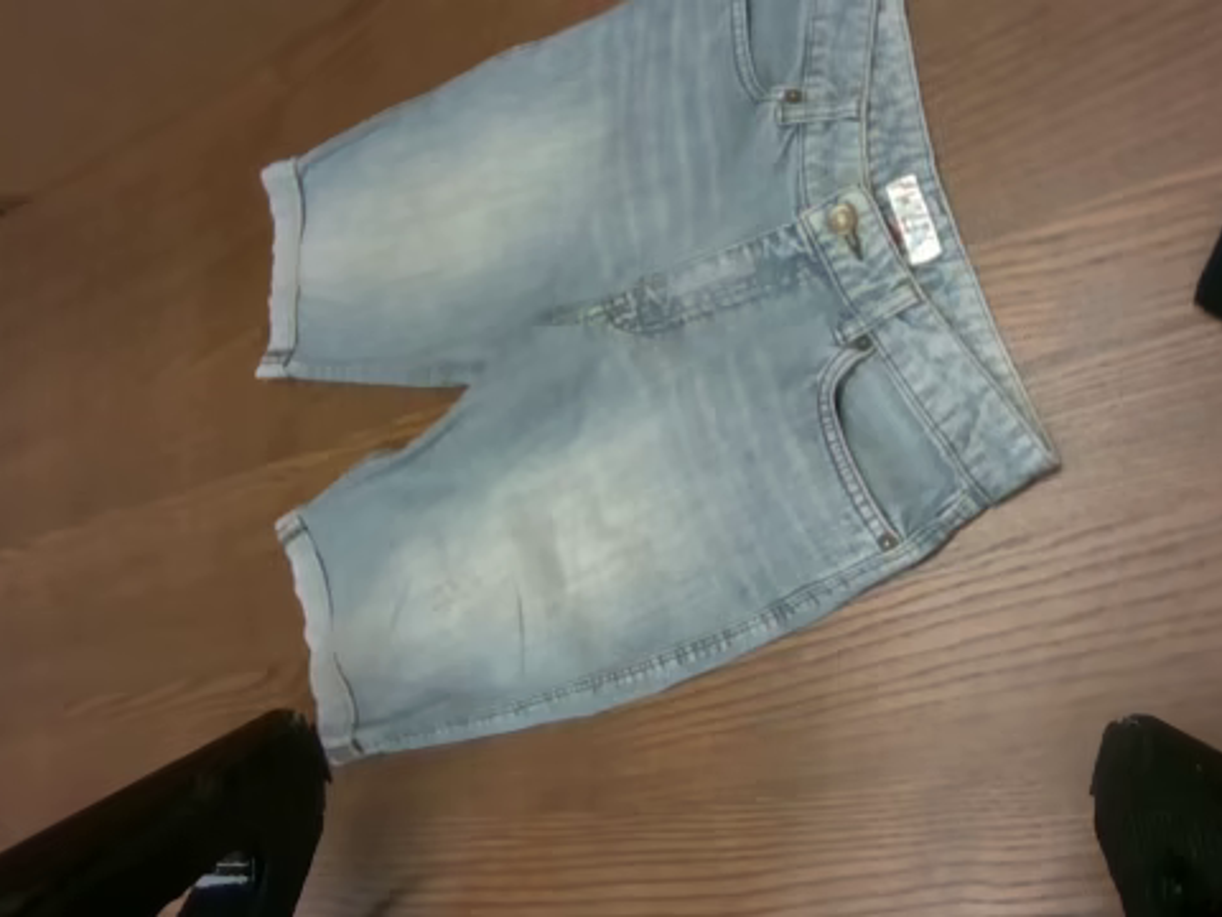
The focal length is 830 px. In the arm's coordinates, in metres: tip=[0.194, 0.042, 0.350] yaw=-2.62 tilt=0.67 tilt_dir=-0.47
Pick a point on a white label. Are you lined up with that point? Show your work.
White label: pixel (905, 194)
Spot straight below the gripper: (993, 597)
Offset right in the image ~ -0.041 m
Offset up in the image ~ 0.226 m
Image right, in the arm's axes = (cos(yaw), sin(yaw)) = (cos(-2.62), sin(-2.62)) = (-0.867, -0.498)
Image up, in the arm's axes = (-sin(yaw), cos(yaw)) = (0.498, -0.867)
Move = offset right * image right + offset up * image up = -0.041 * (-0.867, -0.498) + 0.226 * (0.498, -0.867) = (0.148, -0.176) m
New position = tip + move = (0.194, 0.042) + (0.148, -0.176) = (0.342, -0.134) m
Distance to move = sqrt(0.148**2 + (-0.176)**2) = 0.230 m
Lined up (within 0.02 m)? 0.230 >= 0.02, so no
